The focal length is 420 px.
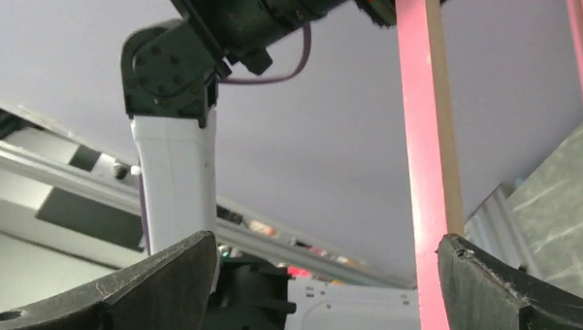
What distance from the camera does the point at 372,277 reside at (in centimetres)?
82.6

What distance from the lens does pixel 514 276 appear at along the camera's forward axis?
0.091 metres

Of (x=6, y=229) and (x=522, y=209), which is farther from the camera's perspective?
(x=6, y=229)

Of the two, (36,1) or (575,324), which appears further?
(36,1)

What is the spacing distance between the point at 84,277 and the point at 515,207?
319.4 cm

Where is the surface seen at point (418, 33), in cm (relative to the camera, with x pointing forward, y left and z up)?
(22.3, -6.8, 7.0)

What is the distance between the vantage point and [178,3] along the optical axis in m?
0.304

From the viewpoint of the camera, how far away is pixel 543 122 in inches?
24.01

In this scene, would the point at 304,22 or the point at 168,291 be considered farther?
the point at 304,22

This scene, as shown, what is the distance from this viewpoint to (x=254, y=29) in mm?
307

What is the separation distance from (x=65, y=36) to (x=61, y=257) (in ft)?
9.776

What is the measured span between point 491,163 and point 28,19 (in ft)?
2.444

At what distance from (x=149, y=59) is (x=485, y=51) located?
45.5 centimetres

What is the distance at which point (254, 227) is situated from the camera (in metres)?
0.835

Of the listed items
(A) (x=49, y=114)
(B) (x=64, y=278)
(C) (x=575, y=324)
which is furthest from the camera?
(B) (x=64, y=278)

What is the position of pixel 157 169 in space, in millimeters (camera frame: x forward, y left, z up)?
(347, 104, -4)

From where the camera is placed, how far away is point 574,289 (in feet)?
1.563

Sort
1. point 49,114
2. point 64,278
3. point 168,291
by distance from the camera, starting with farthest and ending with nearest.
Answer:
point 64,278
point 49,114
point 168,291

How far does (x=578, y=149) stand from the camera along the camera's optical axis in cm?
55.8

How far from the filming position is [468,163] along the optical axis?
2.215 ft

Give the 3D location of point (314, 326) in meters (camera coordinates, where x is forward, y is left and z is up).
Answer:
(0.417, -0.024, -0.163)

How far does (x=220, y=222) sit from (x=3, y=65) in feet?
1.379

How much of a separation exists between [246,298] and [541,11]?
51.0 centimetres
